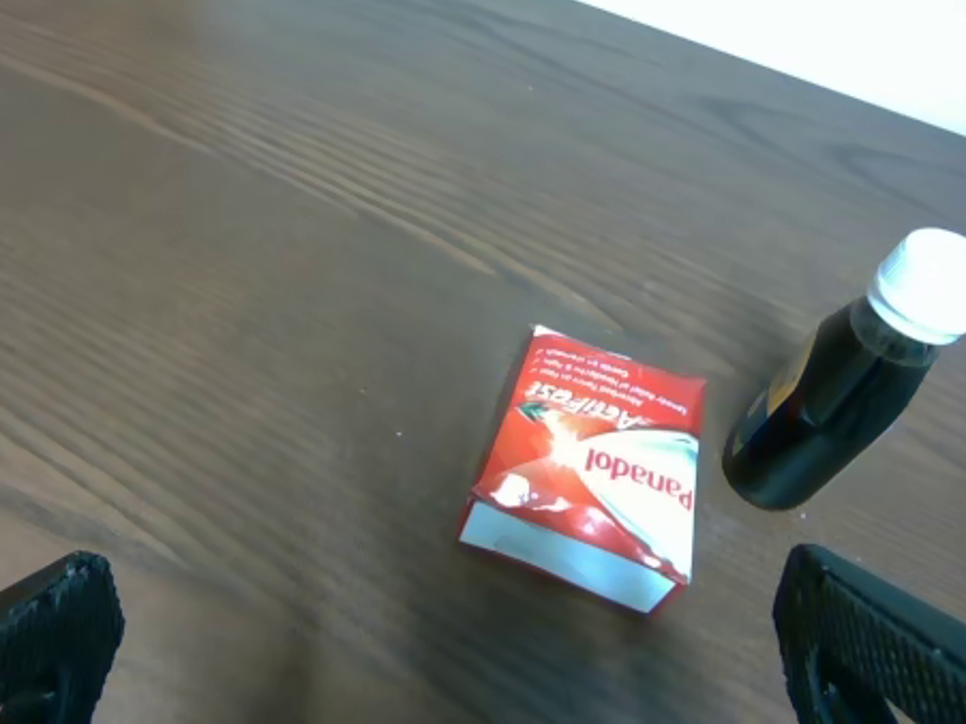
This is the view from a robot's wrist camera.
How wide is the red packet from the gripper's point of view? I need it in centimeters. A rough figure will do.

7 cm

